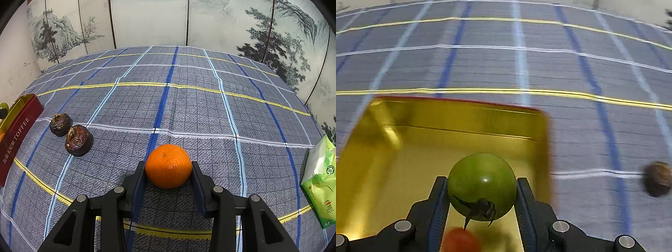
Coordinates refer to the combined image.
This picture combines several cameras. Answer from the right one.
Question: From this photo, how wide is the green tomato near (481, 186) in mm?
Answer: My estimate is 34 mm.

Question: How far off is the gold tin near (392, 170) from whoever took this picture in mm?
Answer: Roughly 212 mm.

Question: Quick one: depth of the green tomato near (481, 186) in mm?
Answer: Estimated at 101 mm.

